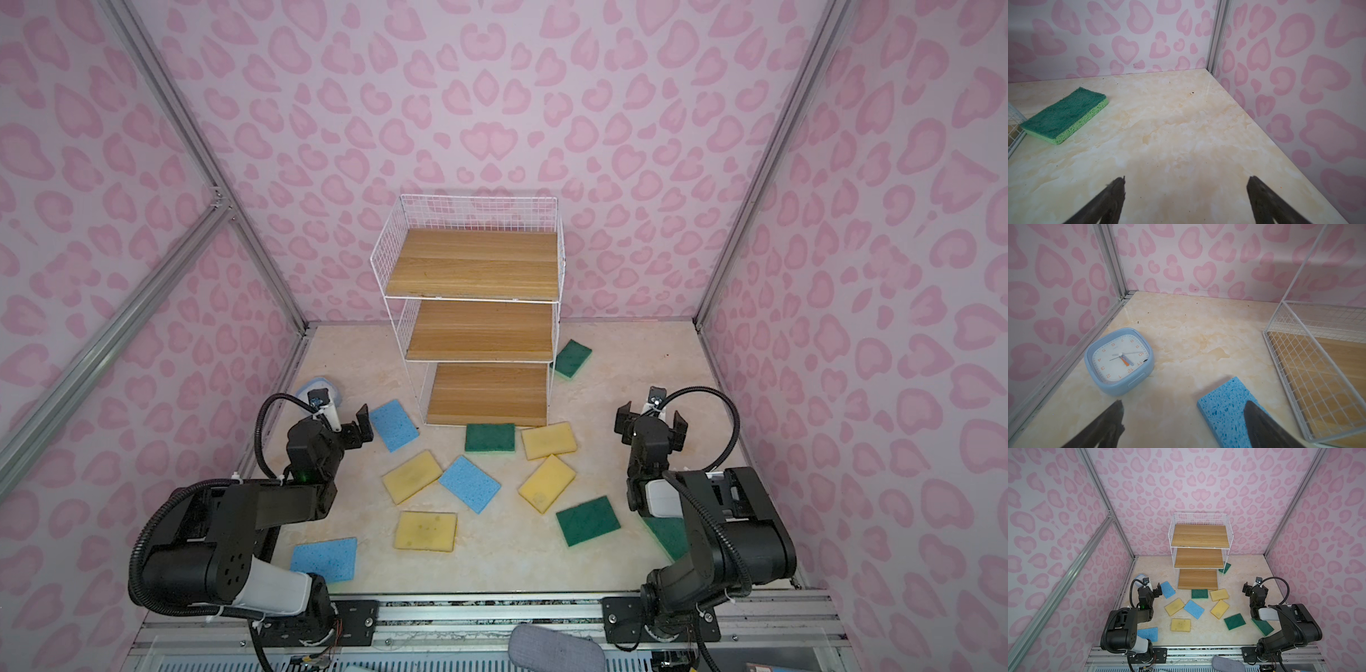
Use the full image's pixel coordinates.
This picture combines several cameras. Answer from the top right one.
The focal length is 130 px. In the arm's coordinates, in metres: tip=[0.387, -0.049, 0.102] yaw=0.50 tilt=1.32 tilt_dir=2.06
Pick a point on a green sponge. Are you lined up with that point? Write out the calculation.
Green sponge: pixel (1064, 114)
Where the gripper would land if lowered straight down: (1181, 217)
Offset right in the image ≈ -0.221 m
Offset up in the image ≈ 0.130 m
Image right, in the arm's axes = (cos(yaw), sin(yaw)) = (cos(0.50), sin(0.50)) = (0.878, 0.479)
Image up, in the arm's axes = (-sin(yaw), cos(yaw)) = (-0.479, 0.878)
Move = offset right × image right + offset up × image up = -0.221 × (0.878, 0.479) + 0.130 × (-0.479, 0.878) = (-0.256, 0.008) m
Goal = tip + move = (0.387, -0.049) + (-0.256, 0.008) = (0.131, -0.041) m
Length of the move = √((-0.256)² + 0.008²) = 0.256 m
Lined up (within 0.02 m)? 0.256 ≥ 0.02, so no
